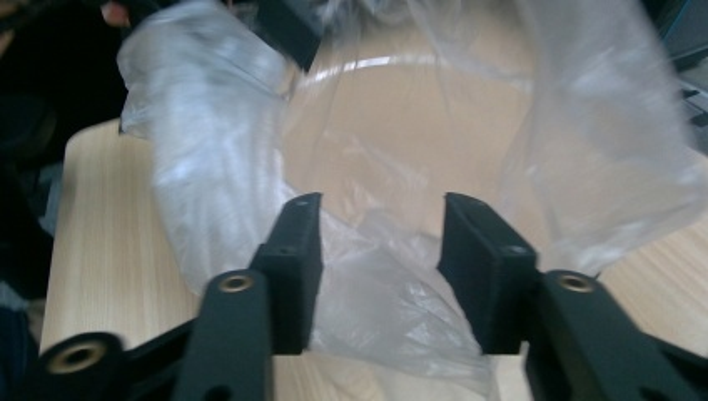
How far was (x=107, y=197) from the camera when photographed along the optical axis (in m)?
0.375

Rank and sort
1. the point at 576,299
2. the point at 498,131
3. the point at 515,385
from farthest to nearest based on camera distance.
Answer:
1. the point at 498,131
2. the point at 515,385
3. the point at 576,299

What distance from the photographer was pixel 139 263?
322 mm

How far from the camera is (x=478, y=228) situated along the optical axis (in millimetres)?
83

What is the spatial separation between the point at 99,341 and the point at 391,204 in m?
0.280

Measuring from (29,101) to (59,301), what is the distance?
191mm

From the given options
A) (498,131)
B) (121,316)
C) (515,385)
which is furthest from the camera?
(498,131)

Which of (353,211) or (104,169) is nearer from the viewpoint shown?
(353,211)

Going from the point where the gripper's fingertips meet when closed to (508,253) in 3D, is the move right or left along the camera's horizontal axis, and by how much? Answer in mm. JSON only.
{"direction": "right", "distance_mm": 22}

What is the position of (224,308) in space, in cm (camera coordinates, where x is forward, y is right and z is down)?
(6.0, -2.1, 1.8)

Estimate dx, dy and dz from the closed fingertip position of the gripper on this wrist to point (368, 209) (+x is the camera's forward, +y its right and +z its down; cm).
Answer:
(20.9, 0.5, 0.2)

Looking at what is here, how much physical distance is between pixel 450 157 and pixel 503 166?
5.1cm

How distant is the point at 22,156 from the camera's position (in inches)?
12.41

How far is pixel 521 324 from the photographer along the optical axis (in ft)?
0.245

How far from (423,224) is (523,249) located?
0.241 m

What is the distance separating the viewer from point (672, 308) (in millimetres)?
257

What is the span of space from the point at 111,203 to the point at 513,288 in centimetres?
40.9

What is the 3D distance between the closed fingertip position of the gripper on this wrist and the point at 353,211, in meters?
0.209

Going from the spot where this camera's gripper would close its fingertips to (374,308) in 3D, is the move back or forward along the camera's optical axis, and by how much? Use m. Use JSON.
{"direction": "forward", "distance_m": 0.131}

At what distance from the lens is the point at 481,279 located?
0.078 metres

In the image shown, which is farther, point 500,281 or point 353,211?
point 353,211

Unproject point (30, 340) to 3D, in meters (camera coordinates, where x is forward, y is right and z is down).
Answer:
(0.300, -0.268, 0.116)

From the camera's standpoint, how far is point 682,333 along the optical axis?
24.6 cm

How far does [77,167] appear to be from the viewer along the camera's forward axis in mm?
409

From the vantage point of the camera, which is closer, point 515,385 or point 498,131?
point 515,385

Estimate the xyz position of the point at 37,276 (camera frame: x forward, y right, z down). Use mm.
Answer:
(422, -369, 89)

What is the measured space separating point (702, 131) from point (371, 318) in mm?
1544
